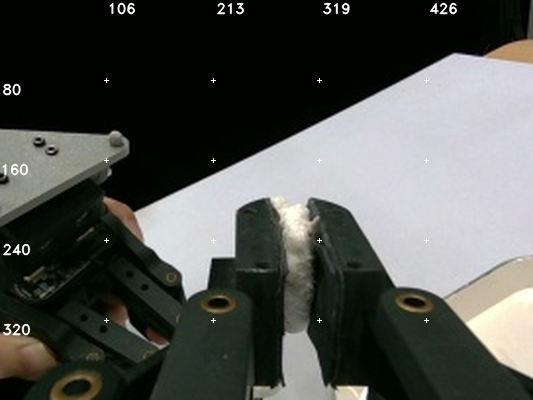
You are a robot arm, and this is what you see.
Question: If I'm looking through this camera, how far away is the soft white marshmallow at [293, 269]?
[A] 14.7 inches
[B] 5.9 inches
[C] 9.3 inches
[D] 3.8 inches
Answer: [D] 3.8 inches

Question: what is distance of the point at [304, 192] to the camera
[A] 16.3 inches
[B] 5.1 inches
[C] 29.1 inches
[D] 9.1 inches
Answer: [A] 16.3 inches

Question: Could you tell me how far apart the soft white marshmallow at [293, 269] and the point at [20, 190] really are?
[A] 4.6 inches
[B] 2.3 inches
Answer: [A] 4.6 inches

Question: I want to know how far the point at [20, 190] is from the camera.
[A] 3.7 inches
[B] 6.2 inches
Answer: [B] 6.2 inches

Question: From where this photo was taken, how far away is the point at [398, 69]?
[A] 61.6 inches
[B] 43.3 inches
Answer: [B] 43.3 inches

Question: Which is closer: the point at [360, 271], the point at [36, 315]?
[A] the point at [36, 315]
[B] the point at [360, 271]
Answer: [B] the point at [360, 271]

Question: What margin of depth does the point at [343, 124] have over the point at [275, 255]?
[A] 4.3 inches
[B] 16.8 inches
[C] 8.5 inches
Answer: [B] 16.8 inches

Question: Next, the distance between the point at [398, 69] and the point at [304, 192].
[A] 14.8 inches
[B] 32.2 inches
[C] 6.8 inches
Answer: [B] 32.2 inches

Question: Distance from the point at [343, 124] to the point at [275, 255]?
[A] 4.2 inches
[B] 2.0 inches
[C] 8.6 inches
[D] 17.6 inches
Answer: [D] 17.6 inches

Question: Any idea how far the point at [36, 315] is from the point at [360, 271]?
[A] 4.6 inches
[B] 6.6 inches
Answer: [B] 6.6 inches

